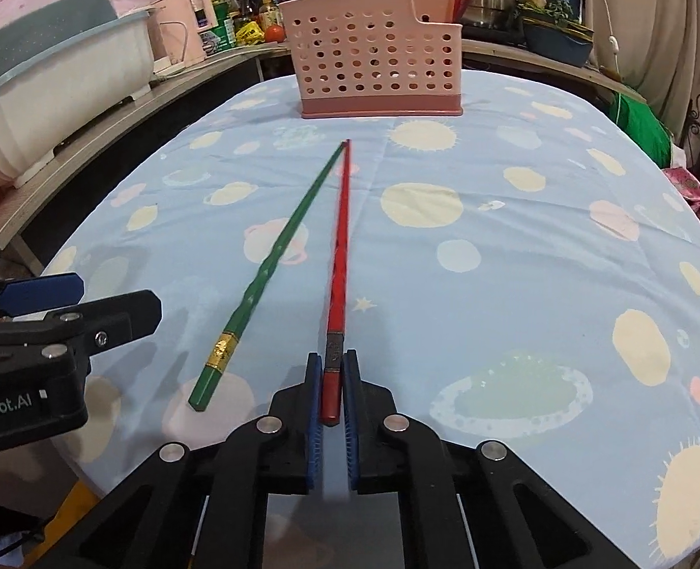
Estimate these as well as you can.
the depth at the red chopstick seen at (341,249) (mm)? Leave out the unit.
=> 172
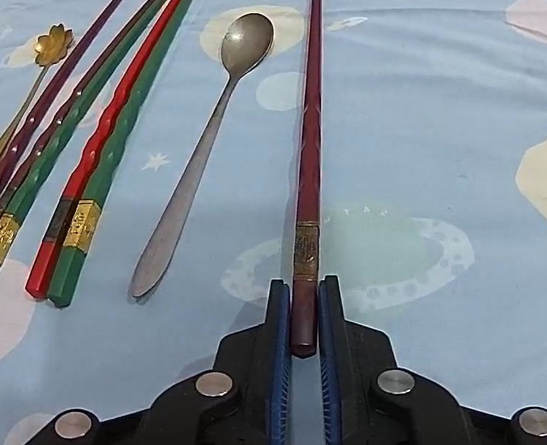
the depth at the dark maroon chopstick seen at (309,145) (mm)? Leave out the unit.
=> 159
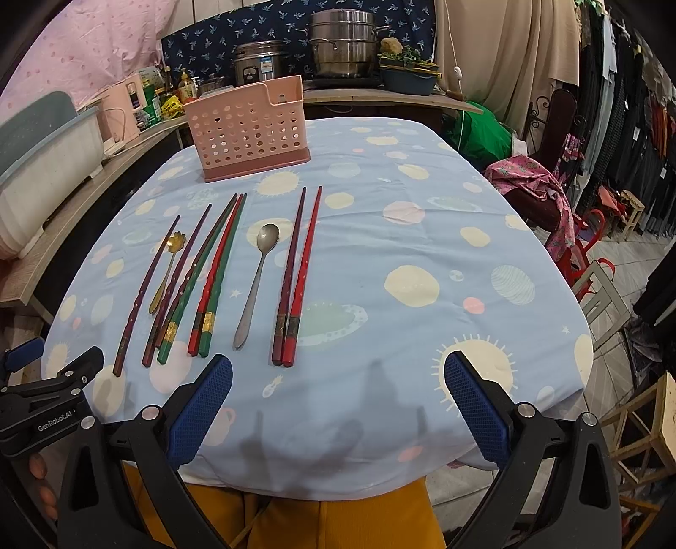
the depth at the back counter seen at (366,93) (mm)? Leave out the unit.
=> 725
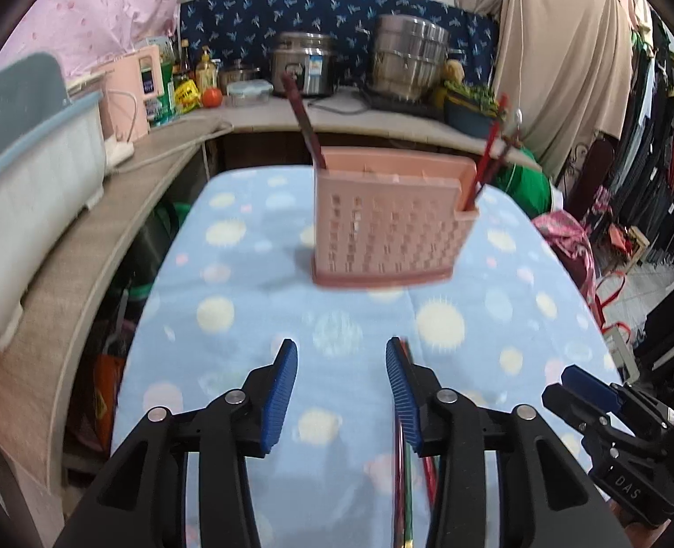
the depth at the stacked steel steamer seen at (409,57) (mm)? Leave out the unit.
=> 641
